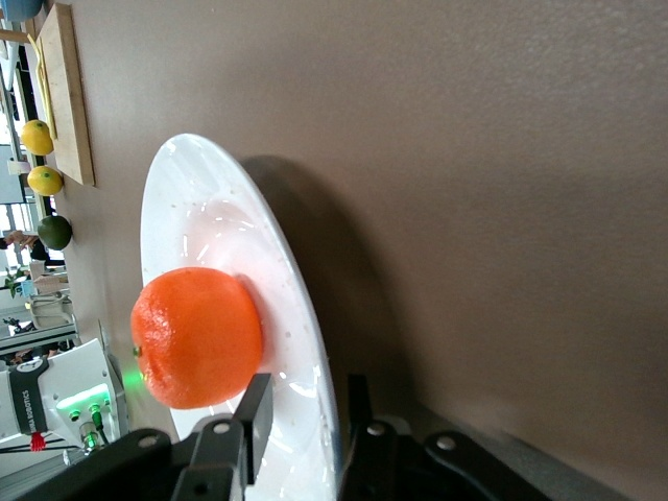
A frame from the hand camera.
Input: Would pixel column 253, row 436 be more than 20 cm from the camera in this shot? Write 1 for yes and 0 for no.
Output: 0
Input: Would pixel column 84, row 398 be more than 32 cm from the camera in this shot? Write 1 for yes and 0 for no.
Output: 1
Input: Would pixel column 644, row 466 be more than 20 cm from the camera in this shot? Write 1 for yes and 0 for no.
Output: 0
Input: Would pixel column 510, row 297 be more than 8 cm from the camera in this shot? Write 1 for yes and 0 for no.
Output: 1
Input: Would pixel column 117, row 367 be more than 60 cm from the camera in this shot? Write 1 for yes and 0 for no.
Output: 1
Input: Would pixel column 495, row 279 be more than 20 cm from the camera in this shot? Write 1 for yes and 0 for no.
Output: 0
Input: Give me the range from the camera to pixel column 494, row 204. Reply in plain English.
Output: About 11 cm.
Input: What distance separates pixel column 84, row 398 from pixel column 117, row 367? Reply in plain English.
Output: Somewhere around 7 cm.
